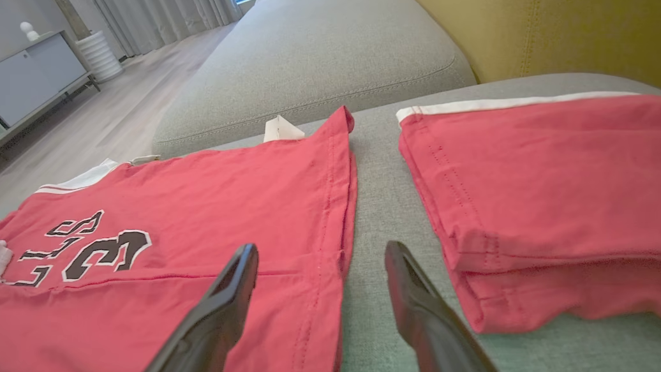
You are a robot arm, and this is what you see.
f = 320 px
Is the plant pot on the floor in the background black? No, the pot is white.
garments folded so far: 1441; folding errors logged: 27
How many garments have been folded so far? 1441 garments
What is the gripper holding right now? Nothing, its jaws are open and empty.
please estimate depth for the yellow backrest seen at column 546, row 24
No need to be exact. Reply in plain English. About 0.39 m from the camera.
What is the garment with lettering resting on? The garment with lettering is lying on a grey-green upholstered seat.
